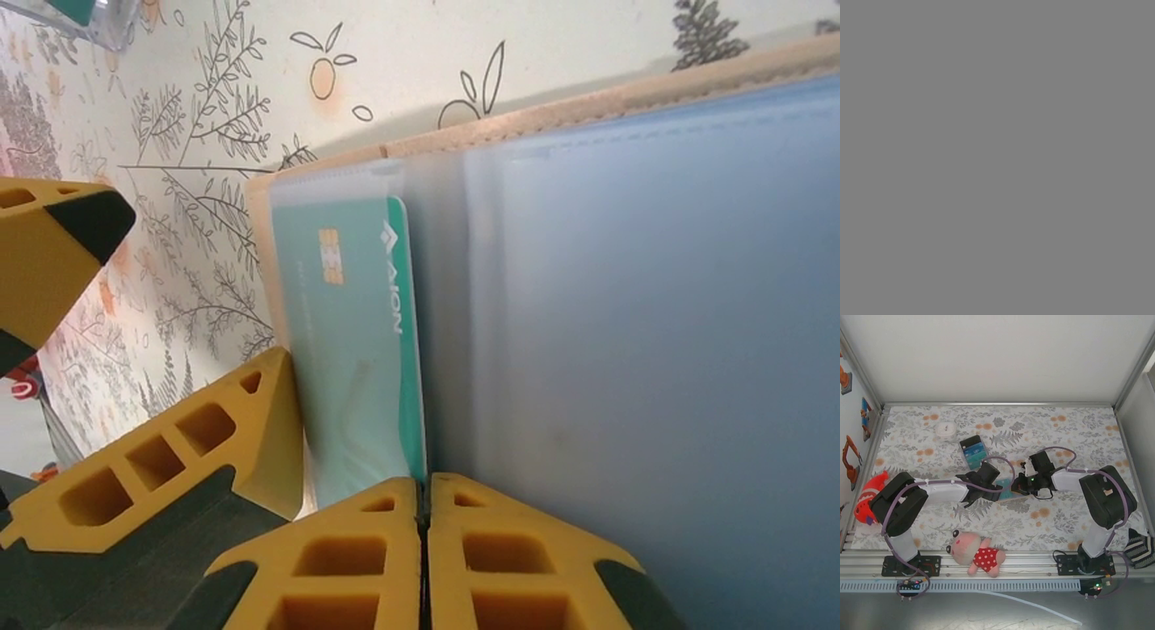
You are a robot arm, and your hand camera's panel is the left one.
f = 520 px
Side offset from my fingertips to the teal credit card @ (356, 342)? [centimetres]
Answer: 1.4 centimetres to the left
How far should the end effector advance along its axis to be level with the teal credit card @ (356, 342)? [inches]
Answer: ~0.9 inches
